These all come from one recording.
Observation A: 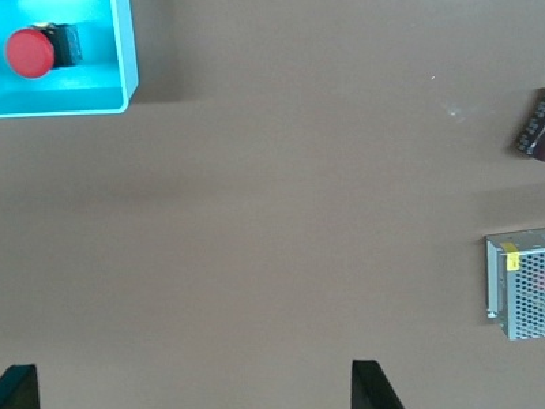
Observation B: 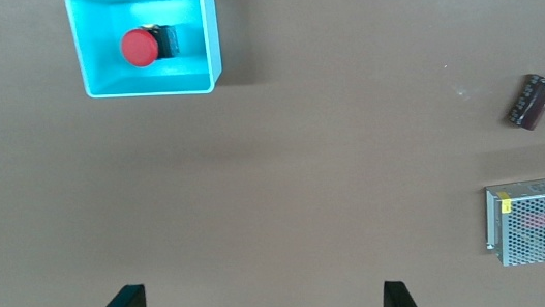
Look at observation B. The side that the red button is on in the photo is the left.
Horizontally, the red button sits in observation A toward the left.
